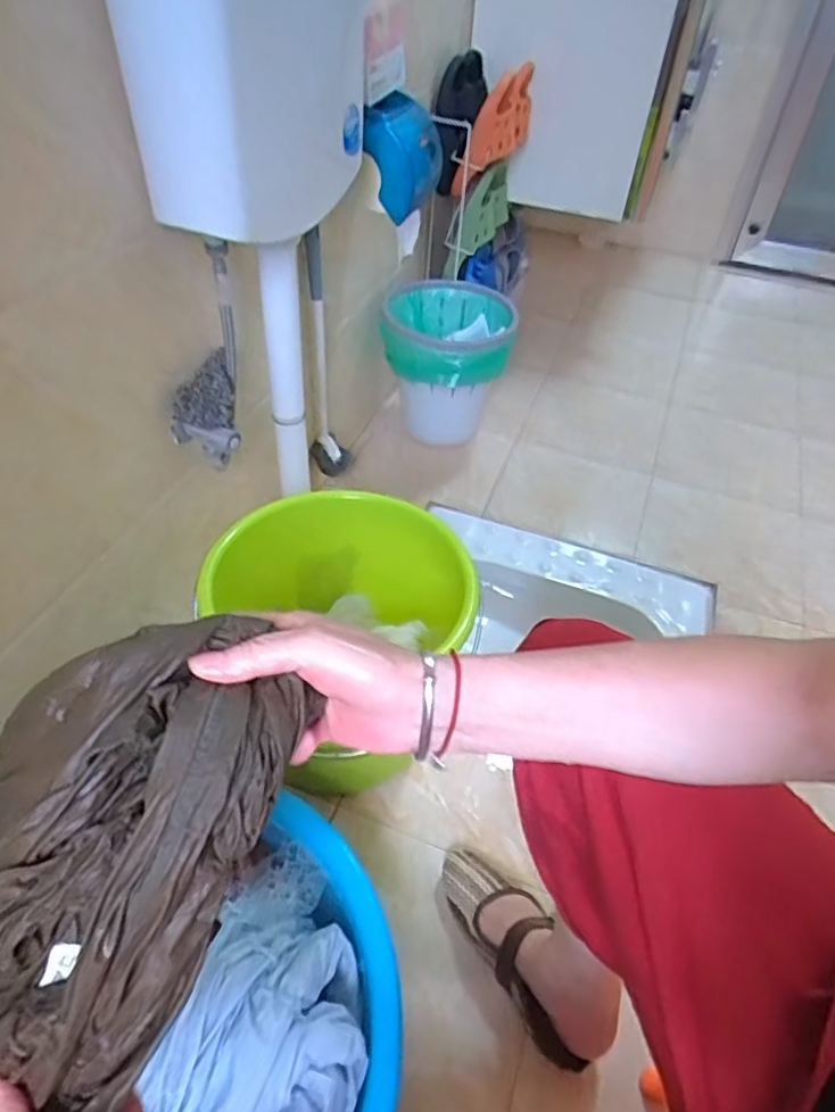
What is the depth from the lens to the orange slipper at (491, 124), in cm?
133.0
